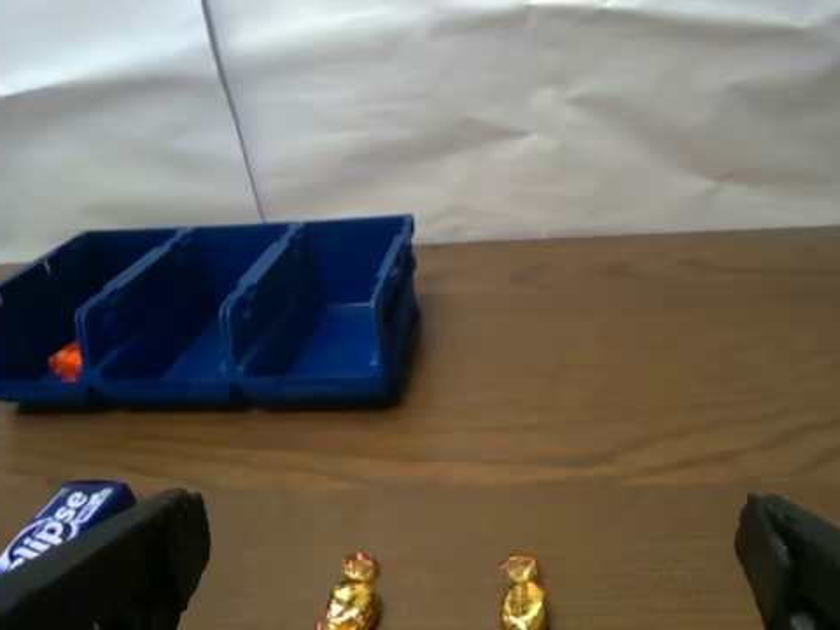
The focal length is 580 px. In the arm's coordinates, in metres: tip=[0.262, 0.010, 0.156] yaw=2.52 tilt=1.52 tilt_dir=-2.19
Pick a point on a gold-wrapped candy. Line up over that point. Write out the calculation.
Gold-wrapped candy: at (522, 606)
Going straight down, the gripper lands: below the image
Gap right in the image ≈ 0.004 m
Gap up in the image ≈ 0.078 m
Image right, in the arm's axes = (cos(yaw), sin(yaw)) = (cos(2.52), sin(2.52)) = (-0.813, 0.582)
Image up, in the arm's axes = (-sin(yaw), cos(yaw)) = (-0.582, -0.813)
Move = gap right * image right + gap up * image up = 0.004 * (-0.813, 0.582) + 0.078 * (-0.582, -0.813) = (-0.049, -0.061) m
New position = tip + move = (0.262, 0.010) + (-0.049, -0.061) = (0.213, -0.051) m
Distance to move = sqrt((-0.049)^2 + (-0.061)^2) = 0.078 m
Lined up before the move (within 0.02 m)? 0.078 >= 0.02, so no
